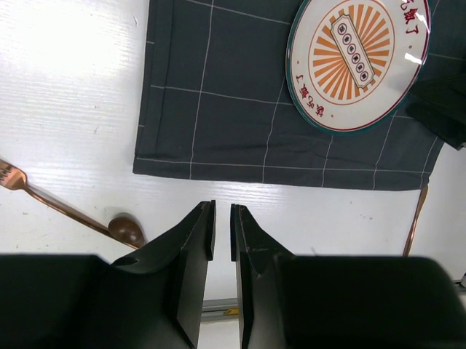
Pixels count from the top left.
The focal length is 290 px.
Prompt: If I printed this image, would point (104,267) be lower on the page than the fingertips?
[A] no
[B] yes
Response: B

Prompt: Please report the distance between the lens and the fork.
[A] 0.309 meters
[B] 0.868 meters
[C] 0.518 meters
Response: A

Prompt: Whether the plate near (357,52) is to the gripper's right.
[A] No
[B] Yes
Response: B

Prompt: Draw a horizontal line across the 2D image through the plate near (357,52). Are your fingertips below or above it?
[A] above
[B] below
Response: B

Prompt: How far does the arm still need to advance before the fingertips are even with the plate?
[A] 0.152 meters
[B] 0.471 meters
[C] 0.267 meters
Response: C

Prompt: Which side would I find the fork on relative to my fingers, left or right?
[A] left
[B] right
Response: A

